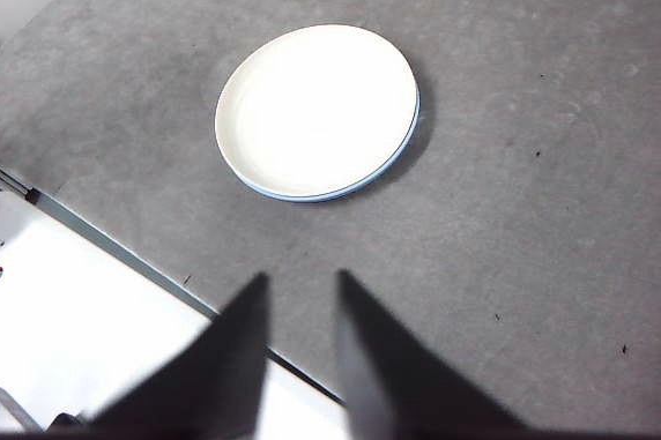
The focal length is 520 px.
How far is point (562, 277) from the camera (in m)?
0.39
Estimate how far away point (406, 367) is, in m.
0.08
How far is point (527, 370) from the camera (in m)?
0.36
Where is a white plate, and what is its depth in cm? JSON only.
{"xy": [316, 116], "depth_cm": 52.8}
